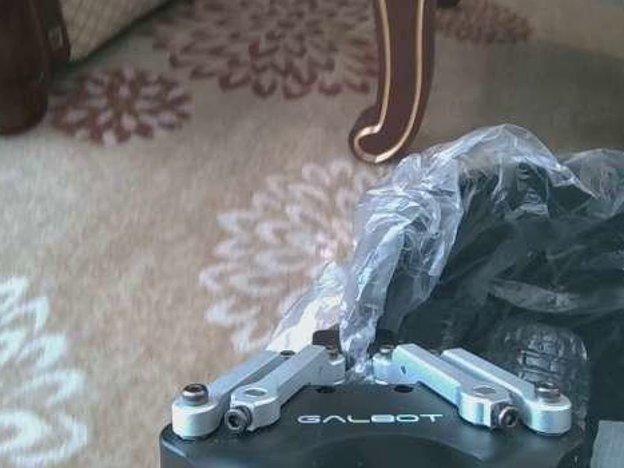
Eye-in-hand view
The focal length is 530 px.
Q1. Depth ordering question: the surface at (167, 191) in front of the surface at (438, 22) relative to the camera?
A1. yep

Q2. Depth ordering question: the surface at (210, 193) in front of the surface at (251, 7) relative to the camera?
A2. yep

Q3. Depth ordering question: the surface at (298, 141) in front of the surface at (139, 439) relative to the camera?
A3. nope

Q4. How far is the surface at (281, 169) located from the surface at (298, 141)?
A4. 7.6 cm

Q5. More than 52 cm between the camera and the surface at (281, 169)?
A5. yep

